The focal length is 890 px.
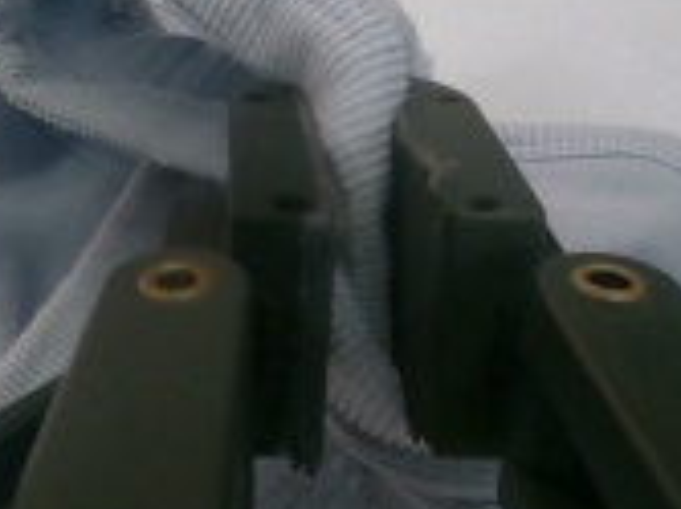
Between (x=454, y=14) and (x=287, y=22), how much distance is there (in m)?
0.138

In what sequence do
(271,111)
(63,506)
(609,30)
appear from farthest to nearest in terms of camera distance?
(609,30)
(271,111)
(63,506)

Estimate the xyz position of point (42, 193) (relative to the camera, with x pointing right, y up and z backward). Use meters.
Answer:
(-0.060, 0.012, -0.174)

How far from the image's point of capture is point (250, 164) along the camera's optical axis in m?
0.093

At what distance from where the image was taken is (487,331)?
0.295 ft

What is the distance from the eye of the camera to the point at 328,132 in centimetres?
10.6

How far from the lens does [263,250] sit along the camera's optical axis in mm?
85

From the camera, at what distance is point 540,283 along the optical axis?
0.081 meters

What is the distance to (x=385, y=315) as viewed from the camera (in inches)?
4.18

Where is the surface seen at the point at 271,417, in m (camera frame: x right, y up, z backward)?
(-0.007, -0.017, -0.090)

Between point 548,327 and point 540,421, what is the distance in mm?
11

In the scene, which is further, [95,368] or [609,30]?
[609,30]

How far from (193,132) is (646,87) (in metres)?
0.158

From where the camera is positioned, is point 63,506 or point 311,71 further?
point 311,71

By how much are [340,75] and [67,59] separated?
0.195ft

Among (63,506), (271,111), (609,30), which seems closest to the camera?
(63,506)

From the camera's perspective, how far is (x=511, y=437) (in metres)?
0.091

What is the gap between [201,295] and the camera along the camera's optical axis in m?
0.077

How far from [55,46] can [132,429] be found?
0.101m

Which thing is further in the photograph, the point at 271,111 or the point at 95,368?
the point at 271,111

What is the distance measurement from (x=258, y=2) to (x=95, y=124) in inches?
1.69

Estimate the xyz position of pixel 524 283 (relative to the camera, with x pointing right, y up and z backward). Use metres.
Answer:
(0.018, -0.003, -0.088)

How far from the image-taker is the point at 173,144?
0.440 ft
